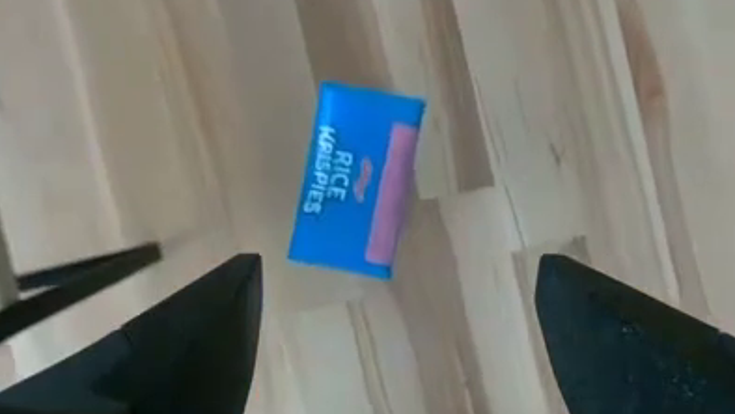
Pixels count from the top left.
(1) depth from camera for point (506, 344)
[metres]
Solution: Approx. 0.362 m
(2) Need depth of point (200, 17) from the camera. [metres]
Solution: Approx. 0.348 m
(3) Along the viewing direction, how far away is point (138, 226)? [metres]
Solution: Approx. 0.363 m
(4) Estimate depth: point (620, 234). [metres]
Solution: Approx. 0.353 m
(5) how far is point (138, 226) from point (200, 17) in real life
[metres]
Solution: Approx. 0.130 m
(6) From this vantage point, how far off is point (553, 135)? [metres]
Solution: Approx. 0.348 m
(7) How far is point (525, 97) from me, looking through this camera? [metres]
Solution: Approx. 0.346 m
(8) If I'm looking through this camera, how far away is point (435, 0)? [metres]
Solution: Approx. 0.343 m
